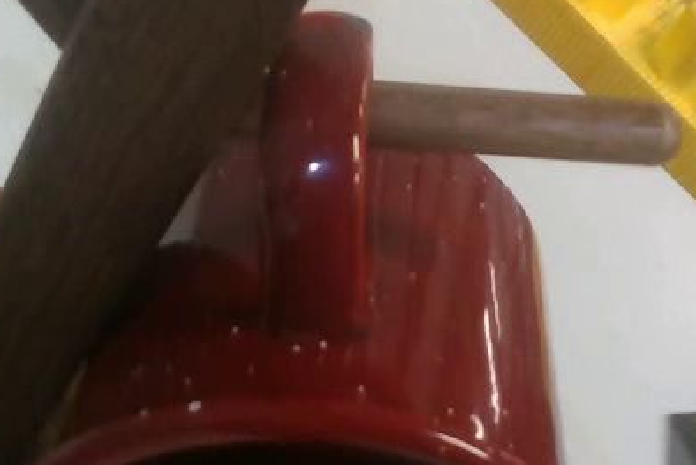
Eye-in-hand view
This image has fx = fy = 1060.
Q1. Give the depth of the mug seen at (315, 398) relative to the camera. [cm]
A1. 13.9 centimeters or so.

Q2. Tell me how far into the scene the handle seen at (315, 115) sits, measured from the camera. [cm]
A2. Maybe 14.1 centimeters.

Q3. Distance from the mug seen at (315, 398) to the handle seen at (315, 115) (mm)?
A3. About 37 millimeters.

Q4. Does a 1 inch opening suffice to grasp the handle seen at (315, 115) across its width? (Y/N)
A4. Y.

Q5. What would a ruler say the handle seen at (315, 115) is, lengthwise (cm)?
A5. I make the handle seen at (315, 115) about 4.5 centimeters.

